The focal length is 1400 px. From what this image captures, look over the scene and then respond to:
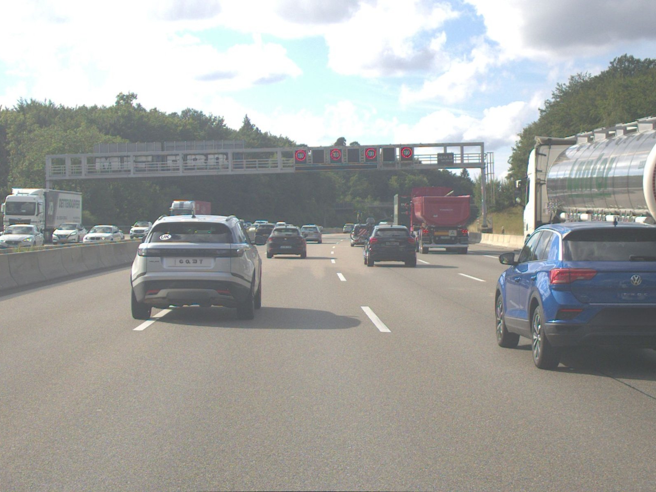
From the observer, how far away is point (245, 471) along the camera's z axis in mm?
8671

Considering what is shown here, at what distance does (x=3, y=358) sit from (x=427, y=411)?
6.00 meters

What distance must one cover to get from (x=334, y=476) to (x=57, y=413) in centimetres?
346

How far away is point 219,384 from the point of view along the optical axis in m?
13.2

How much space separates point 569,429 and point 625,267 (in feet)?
9.19

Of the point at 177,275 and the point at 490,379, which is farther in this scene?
the point at 177,275

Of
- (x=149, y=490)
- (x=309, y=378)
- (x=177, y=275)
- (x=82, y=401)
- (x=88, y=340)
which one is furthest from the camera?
(x=177, y=275)

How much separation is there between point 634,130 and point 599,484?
2384 cm

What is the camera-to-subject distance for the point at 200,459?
9057 millimetres

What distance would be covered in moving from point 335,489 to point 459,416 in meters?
3.21

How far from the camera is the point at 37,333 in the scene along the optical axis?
19029mm

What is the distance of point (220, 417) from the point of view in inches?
425

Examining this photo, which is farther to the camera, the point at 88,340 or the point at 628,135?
the point at 628,135

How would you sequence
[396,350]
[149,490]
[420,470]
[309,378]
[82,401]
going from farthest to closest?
1. [396,350]
2. [309,378]
3. [82,401]
4. [420,470]
5. [149,490]

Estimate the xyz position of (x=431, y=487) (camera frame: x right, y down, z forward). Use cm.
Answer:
(60, 139, 818)

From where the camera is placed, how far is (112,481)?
326 inches

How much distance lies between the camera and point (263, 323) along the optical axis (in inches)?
833

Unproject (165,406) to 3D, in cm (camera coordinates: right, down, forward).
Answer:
(-136, 133, 1168)

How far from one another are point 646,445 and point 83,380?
597 cm

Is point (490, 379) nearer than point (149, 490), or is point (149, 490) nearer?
point (149, 490)

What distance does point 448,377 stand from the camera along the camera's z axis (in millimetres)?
13985

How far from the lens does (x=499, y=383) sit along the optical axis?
13332 millimetres

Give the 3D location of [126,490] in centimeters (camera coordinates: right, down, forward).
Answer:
(-115, 138, 797)
